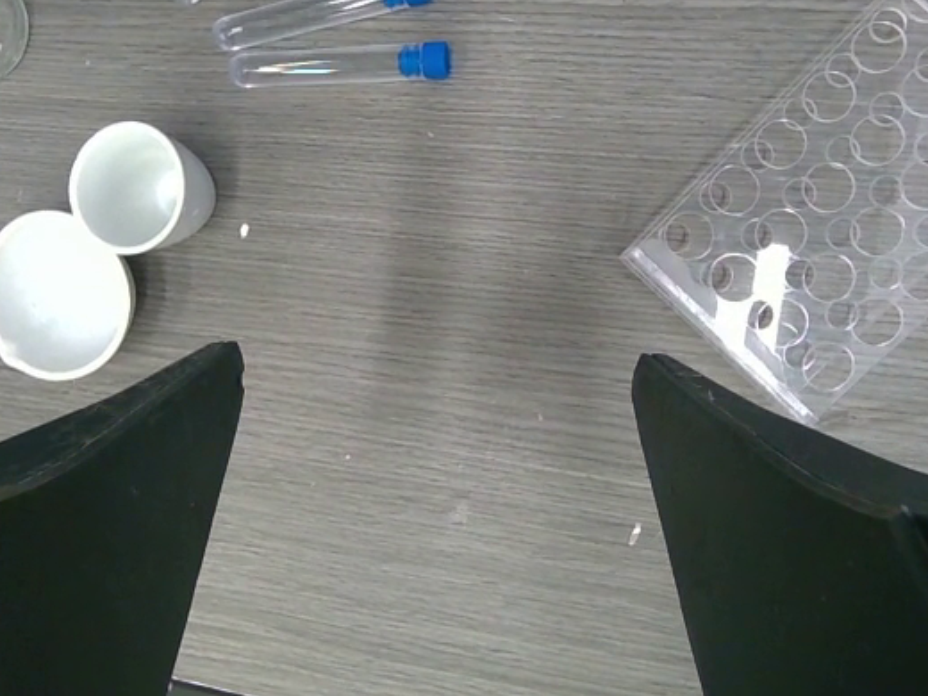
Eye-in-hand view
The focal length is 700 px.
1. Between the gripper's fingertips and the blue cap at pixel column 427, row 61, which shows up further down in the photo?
the gripper's fingertips
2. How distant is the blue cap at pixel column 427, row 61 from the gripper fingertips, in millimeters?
about 137 millimetres
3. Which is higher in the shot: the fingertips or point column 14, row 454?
the fingertips
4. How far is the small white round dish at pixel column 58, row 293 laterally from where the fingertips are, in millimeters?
150 millimetres to the left
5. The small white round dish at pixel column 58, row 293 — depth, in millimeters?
about 272 millimetres
